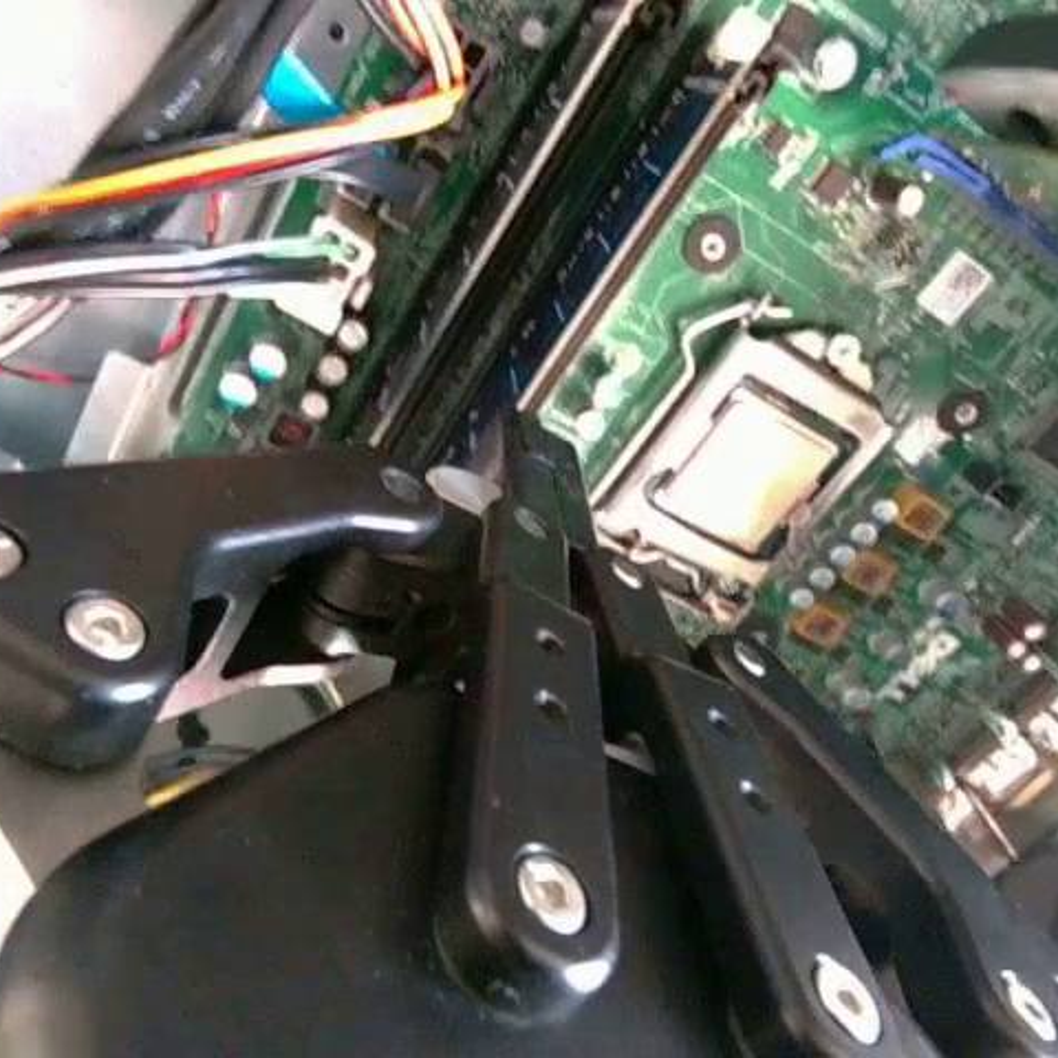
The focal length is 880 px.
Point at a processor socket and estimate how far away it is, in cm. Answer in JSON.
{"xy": [765, 439], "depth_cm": 19.9}
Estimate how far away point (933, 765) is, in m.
0.260
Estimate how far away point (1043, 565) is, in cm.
22.5
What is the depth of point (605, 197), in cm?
16.7
